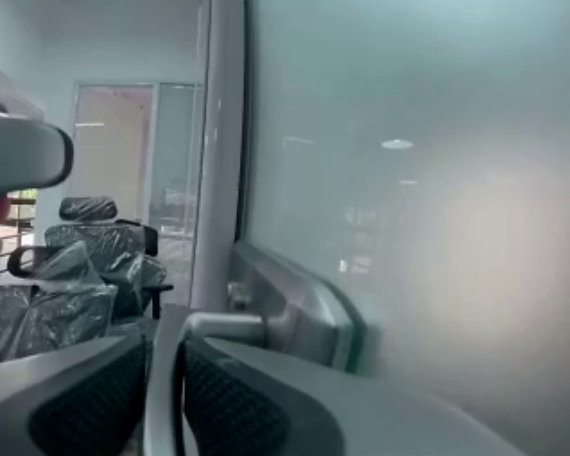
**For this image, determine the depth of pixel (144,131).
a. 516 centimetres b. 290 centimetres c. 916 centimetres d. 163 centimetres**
b

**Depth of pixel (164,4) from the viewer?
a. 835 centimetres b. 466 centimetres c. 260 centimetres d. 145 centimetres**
c

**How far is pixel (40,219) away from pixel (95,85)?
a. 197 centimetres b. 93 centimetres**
a

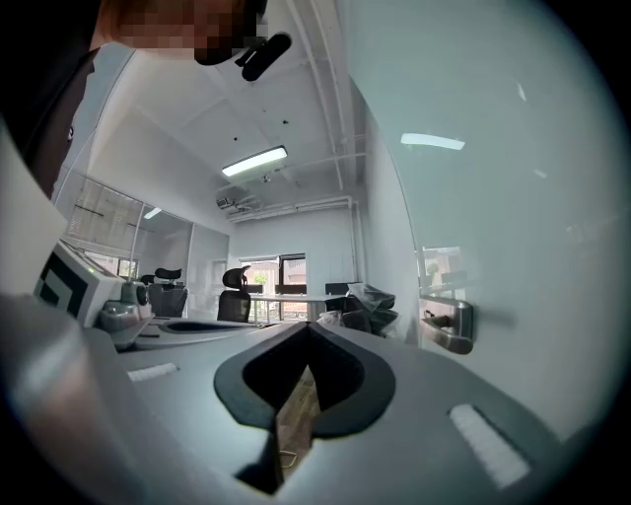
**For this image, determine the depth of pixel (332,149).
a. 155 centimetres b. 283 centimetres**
b

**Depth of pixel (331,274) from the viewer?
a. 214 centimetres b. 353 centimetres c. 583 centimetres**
b

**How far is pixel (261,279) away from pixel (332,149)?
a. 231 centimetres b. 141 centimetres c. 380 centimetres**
c

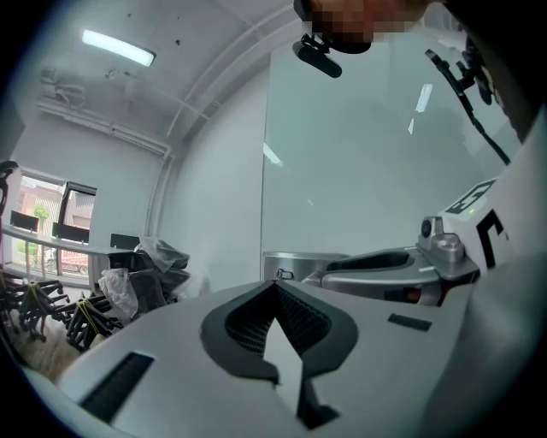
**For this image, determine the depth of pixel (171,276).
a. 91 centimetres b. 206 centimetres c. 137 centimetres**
a

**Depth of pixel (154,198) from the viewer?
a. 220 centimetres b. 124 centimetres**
a

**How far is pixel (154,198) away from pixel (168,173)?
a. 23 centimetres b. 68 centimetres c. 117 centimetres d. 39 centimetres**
b

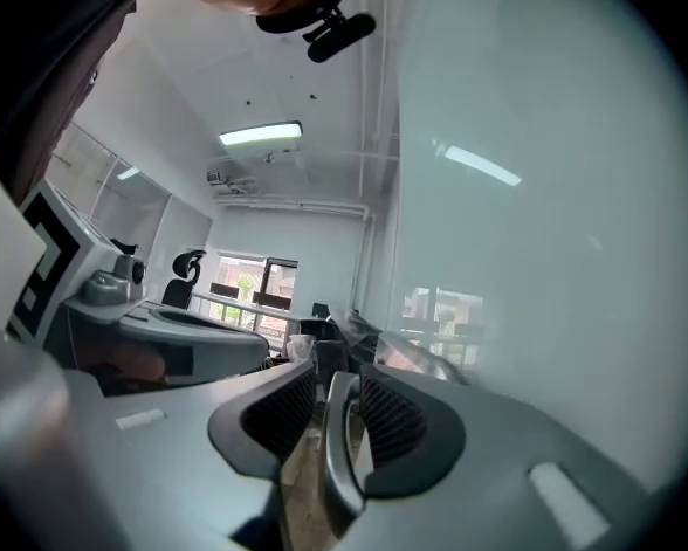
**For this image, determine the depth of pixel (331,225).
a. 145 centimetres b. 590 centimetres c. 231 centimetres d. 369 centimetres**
d

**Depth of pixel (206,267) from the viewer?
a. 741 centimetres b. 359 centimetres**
b

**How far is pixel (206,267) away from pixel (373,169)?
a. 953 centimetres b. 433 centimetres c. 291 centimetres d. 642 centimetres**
b

